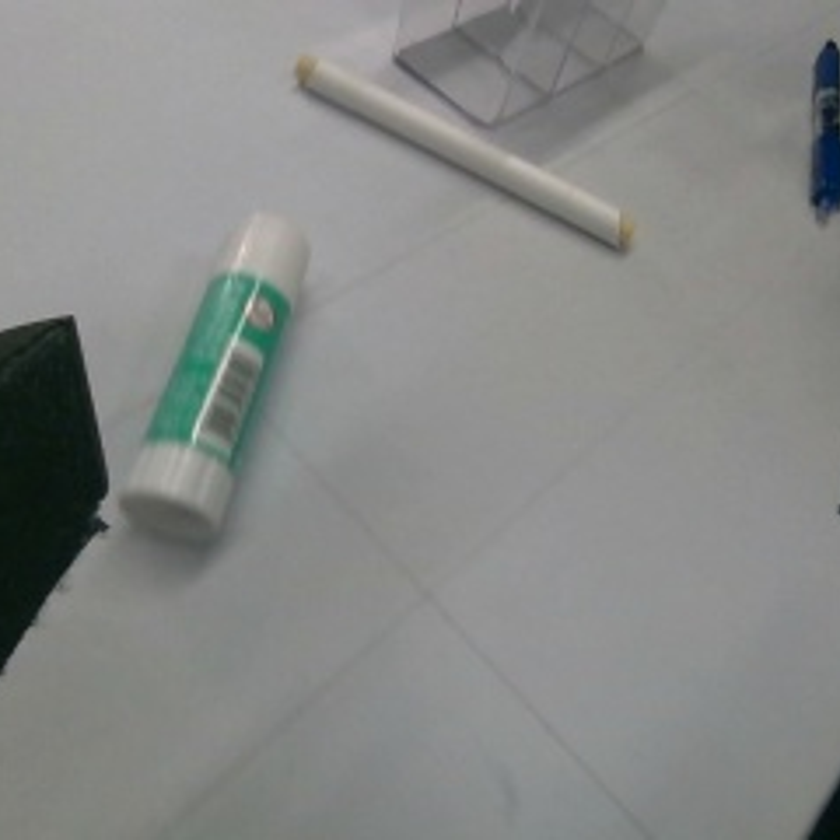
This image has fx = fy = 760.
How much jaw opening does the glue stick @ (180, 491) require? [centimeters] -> 2.2
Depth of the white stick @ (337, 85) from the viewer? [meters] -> 0.294
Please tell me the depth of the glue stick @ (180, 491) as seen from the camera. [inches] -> 7.0
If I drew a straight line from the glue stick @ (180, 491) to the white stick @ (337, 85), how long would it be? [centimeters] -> 18.9
